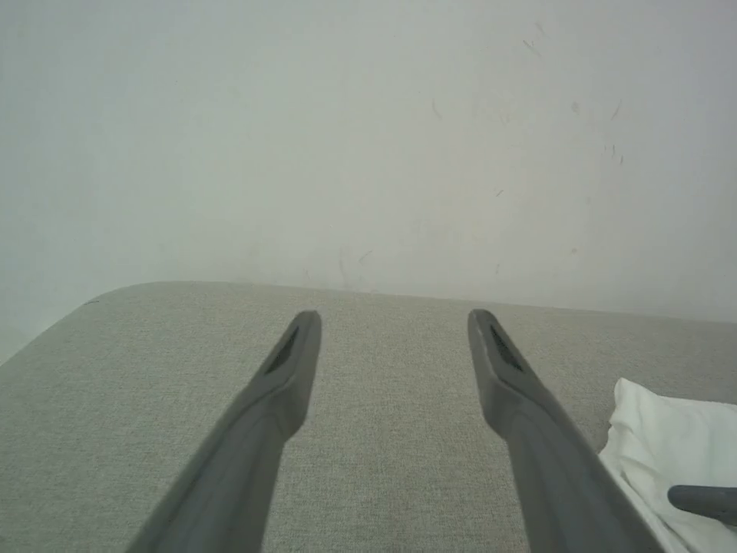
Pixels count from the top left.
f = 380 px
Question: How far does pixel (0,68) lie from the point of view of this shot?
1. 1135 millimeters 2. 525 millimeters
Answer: 2.

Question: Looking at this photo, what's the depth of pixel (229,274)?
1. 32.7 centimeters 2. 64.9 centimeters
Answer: 2.

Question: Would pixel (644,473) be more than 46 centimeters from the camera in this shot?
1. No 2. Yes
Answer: 1.

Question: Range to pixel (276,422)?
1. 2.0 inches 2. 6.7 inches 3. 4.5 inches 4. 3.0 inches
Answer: 4.

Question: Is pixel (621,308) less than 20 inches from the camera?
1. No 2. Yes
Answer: 1.

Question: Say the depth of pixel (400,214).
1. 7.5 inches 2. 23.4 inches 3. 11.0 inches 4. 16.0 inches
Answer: 2.

